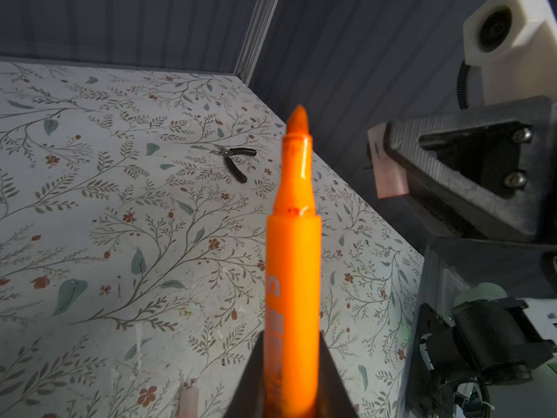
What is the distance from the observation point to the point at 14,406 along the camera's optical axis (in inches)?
6.96

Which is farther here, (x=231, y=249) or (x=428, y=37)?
(x=428, y=37)

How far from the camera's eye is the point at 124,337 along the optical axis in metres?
0.23

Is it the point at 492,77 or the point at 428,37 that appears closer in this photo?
the point at 492,77

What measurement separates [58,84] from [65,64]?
0.221ft

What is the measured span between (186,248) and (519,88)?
1.104 feet

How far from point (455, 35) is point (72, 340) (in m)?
0.72

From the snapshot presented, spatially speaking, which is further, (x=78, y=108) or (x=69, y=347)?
(x=78, y=108)

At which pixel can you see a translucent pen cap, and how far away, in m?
[387, 173], 0.119 m

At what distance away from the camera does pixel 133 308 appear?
24.3 centimetres

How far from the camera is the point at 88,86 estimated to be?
402mm

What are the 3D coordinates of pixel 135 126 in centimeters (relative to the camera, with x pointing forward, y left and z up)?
(39.5, 23.4, 12.5)

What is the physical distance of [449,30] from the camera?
449mm

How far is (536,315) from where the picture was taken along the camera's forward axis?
0.892ft

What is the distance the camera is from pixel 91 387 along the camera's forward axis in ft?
0.65

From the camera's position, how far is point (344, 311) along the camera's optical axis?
1.181 feet

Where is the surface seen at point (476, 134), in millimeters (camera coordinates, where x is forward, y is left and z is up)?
(118, -103, 36)

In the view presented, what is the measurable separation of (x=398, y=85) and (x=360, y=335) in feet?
1.65
